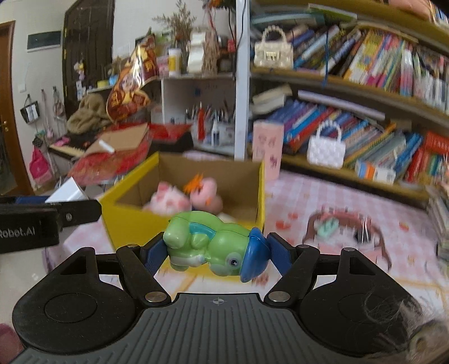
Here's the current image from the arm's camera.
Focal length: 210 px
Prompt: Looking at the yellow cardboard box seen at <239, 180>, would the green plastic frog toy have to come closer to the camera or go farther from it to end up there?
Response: Farther

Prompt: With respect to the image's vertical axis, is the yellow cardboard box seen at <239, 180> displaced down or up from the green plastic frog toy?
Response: Up

